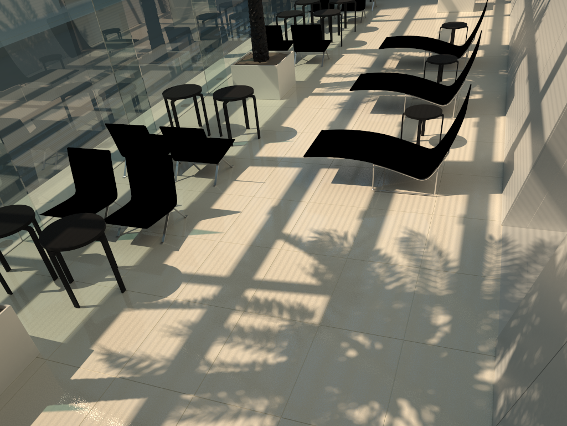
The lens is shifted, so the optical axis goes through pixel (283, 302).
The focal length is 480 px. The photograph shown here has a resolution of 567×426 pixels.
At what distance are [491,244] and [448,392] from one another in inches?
89.9

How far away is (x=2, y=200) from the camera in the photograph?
239 inches

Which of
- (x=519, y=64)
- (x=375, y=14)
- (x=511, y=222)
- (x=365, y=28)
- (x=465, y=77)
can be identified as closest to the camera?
(x=511, y=222)

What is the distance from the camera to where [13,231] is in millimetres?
5180

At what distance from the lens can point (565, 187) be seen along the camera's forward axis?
5.25 m

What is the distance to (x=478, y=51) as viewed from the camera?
11.0m

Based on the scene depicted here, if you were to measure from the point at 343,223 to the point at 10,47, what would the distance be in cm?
460

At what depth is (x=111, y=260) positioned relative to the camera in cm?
516

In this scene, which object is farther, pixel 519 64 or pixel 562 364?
pixel 519 64

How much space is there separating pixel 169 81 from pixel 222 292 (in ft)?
18.5

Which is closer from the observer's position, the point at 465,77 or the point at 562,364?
the point at 562,364

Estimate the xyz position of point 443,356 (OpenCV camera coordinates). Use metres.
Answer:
(1.44, 0.48, 4.34)

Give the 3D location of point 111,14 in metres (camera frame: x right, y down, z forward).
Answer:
(-2.50, -4.18, 7.00)

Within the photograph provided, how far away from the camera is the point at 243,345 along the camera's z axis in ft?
15.3

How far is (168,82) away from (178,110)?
57 cm

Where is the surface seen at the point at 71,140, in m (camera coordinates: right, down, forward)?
(-3.08, -2.36, 7.02)

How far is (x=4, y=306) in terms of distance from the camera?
4.41 metres

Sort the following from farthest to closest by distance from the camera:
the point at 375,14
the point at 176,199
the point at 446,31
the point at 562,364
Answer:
the point at 375,14 → the point at 446,31 → the point at 176,199 → the point at 562,364

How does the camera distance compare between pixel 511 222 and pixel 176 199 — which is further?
pixel 176 199

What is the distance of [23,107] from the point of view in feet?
20.3

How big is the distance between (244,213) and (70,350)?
2.87 metres

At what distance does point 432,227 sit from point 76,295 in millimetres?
4274

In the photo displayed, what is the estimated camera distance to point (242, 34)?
11.4m
